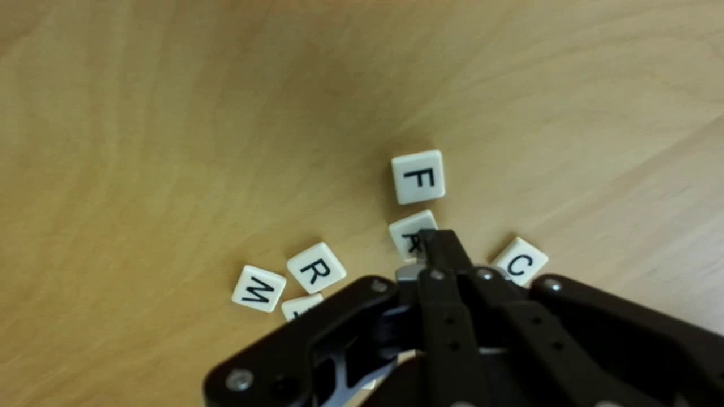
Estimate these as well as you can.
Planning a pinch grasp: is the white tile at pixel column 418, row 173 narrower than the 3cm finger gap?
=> yes
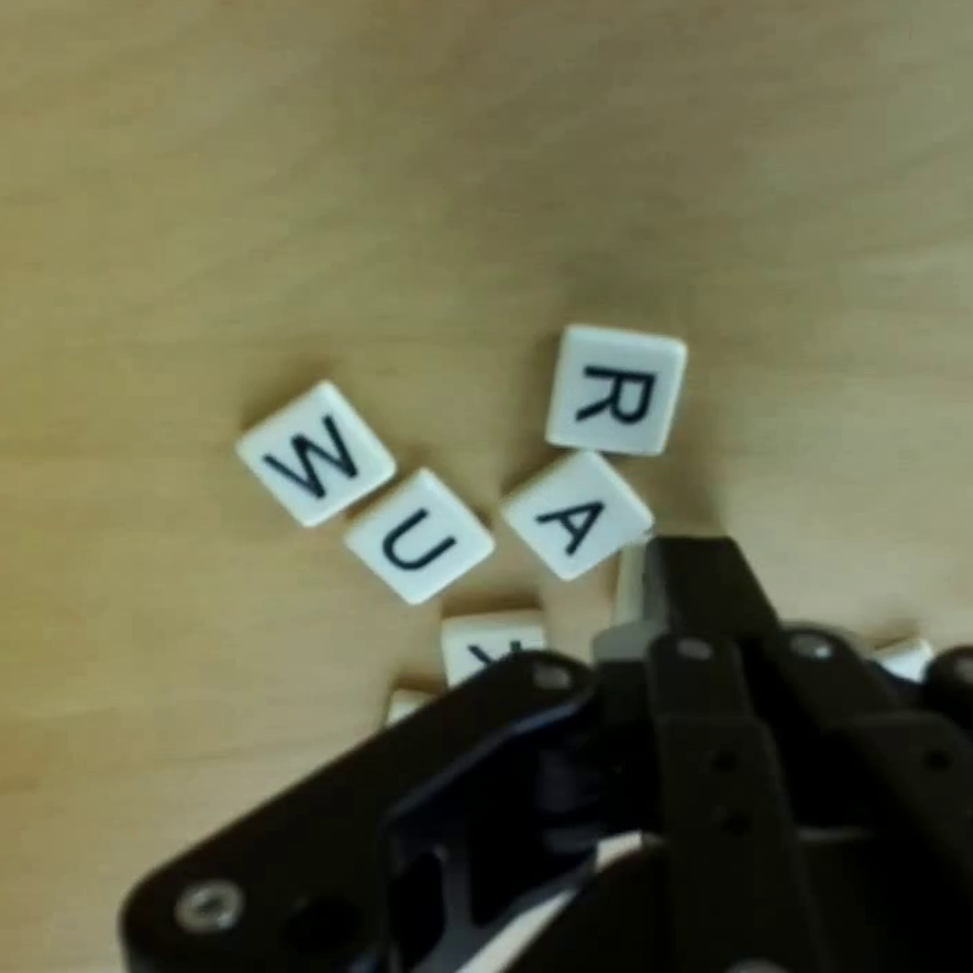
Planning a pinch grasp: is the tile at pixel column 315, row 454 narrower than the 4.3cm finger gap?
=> yes
